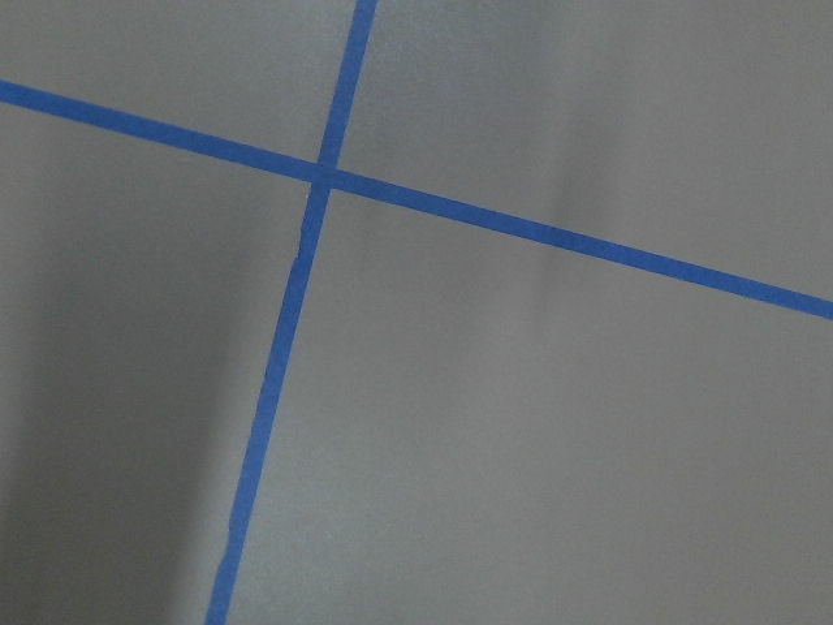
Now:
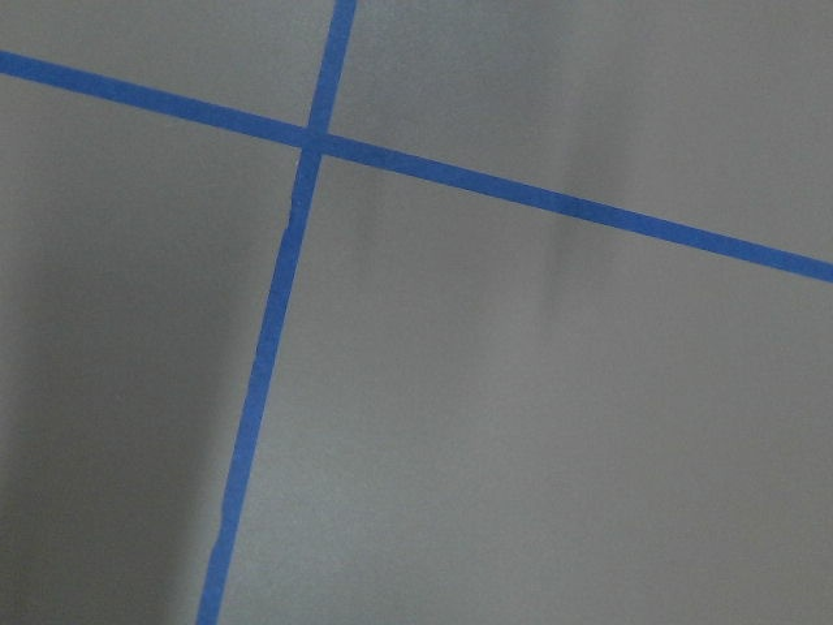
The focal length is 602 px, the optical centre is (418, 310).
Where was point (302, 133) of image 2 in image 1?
[313, 168]
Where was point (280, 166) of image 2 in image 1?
[291, 198]
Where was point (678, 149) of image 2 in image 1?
[666, 186]
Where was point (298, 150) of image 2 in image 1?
[308, 184]
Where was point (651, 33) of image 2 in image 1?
[641, 77]
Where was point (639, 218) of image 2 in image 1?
[629, 250]
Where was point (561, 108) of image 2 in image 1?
[556, 147]
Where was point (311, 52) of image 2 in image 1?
[322, 92]
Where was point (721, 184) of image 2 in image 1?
[706, 219]
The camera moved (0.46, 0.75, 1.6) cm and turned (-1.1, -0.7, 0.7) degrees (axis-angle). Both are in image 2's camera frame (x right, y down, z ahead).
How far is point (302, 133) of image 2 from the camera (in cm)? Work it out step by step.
In image 1: (313, 168)
Lens distortion: small
Without the rotation = (313, 168) rotated by (1.1, 0.7, -0.7) degrees = (318, 157)
Parallax in y = 157 - 133 = 24 px
Pixels from centre = 157 - 310 = -153 px
Depth = (focal length * move down - pixels from centre * move ahead) / parallax = (602 * 0.75 - (-153) * 1.6) / 24 = (451.5 - (-244.8)) / 24 = 696.3 / 24 = 29.0 cm
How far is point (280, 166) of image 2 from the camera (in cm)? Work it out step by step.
In image 1: (291, 198)
Lens distortion: small
Without the rotation = (291, 198) rotated by (1.1, 0.7, -0.7) degrees = (297, 188)
Parallax in y = 188 - 166 = 22 px
Pixels from centre = 188 - 310 = -122 px
Depth = (focal length * move down - pixels from centre * move ahead) / parallax = (602 * 0.75 - (-122) * 1.6) / 22 = (451.5 - (-195.2)) / 22 = 646.7 / 22 = 29.4 cm
